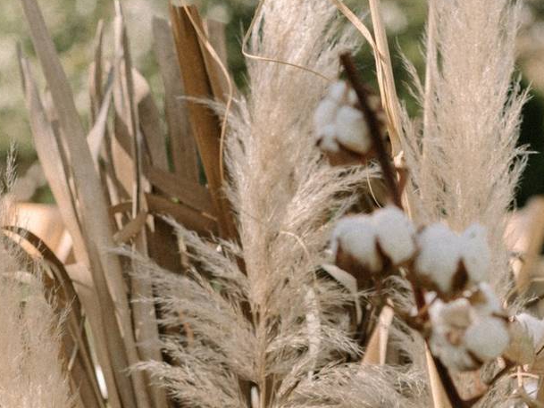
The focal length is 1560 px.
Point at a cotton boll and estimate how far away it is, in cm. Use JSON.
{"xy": [341, 126], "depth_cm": 91.7}
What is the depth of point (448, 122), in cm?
112.5
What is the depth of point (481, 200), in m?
1.147
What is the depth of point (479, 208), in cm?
114.7
